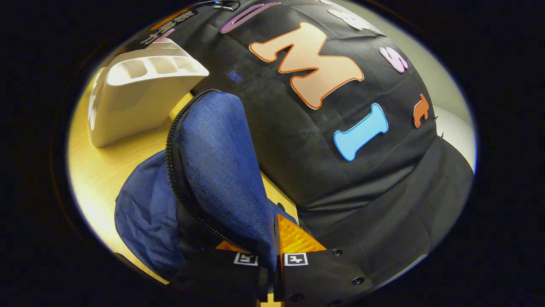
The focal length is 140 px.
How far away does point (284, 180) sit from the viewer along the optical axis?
55.2cm

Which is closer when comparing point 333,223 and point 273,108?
point 273,108

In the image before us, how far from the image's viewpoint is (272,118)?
0.448 m

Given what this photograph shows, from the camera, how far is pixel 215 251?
0.202 feet

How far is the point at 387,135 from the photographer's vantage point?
43.7 centimetres

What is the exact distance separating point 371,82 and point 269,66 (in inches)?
15.74

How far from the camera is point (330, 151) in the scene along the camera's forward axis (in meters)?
0.480

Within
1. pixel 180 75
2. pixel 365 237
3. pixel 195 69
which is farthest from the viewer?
pixel 365 237

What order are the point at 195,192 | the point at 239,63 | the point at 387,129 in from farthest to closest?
the point at 387,129 > the point at 239,63 > the point at 195,192

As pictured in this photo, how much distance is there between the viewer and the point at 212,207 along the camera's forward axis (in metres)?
0.069

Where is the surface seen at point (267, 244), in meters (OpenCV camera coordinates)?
(-0.004, 0.069, 0.077)

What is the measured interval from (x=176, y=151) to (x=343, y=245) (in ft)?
2.782

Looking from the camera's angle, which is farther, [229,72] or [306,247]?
[229,72]

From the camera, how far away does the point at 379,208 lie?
54.4cm

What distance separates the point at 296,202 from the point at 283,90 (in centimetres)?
53.4

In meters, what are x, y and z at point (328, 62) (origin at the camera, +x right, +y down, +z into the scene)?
(0.189, -0.368, 0.328)

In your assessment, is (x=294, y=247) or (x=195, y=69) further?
(x=195, y=69)

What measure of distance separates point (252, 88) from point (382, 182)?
780 mm

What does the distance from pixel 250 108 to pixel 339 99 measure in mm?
314

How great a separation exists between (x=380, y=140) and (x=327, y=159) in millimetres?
273

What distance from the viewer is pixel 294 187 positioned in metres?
0.563

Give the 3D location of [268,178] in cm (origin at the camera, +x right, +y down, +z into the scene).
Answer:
(-2.0, 10.0, 55.7)

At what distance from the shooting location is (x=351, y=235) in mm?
545
